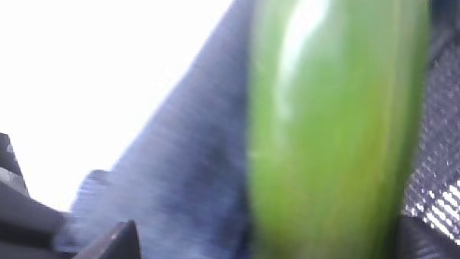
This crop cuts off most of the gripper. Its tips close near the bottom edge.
Q: Check the distance from my fingertips to the cucumber seen at x=334, y=164. Round it.
A: From the end effector fingertips to the cucumber seen at x=334, y=164 it is 3 centimetres.
